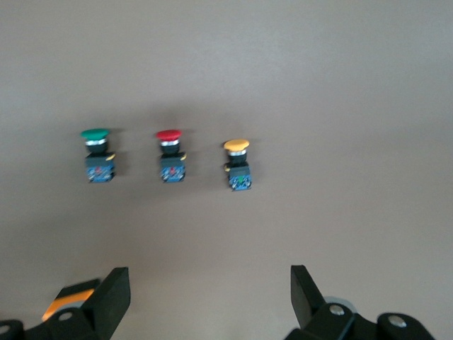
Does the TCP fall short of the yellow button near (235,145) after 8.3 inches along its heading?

Yep.

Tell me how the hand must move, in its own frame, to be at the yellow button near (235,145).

Right by 2.4 centimeters / up by 6.8 centimeters / forward by 27.0 centimeters.

